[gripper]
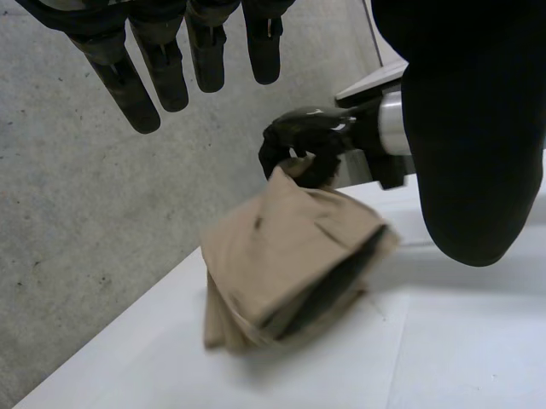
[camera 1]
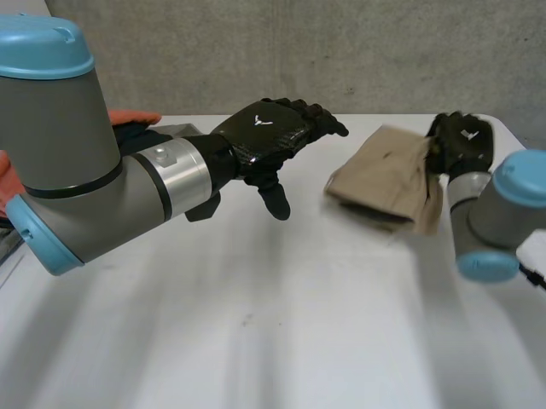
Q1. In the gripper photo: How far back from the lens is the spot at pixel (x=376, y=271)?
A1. Around 0.455 metres

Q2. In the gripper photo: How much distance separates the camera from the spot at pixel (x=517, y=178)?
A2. Around 0.235 metres

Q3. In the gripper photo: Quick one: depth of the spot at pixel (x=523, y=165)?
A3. Around 0.230 metres

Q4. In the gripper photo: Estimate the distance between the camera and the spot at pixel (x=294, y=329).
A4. Around 0.379 metres

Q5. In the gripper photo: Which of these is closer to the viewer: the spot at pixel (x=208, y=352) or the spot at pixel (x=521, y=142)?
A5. The spot at pixel (x=521, y=142)

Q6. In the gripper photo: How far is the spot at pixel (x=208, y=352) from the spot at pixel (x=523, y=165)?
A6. Around 0.396 metres

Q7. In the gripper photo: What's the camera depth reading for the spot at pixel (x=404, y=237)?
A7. Around 0.509 metres

